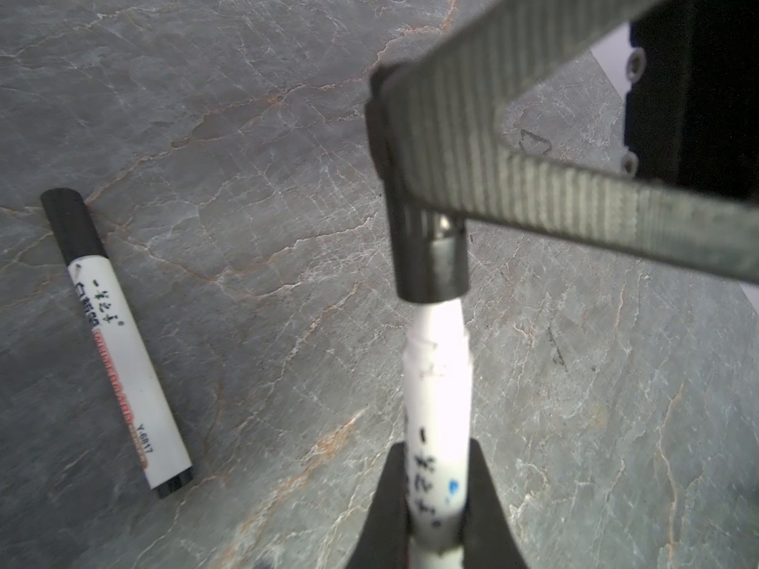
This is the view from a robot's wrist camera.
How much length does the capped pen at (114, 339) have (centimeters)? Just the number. 13.6
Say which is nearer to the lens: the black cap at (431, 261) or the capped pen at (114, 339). black cap
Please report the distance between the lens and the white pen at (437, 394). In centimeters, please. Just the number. 5.7
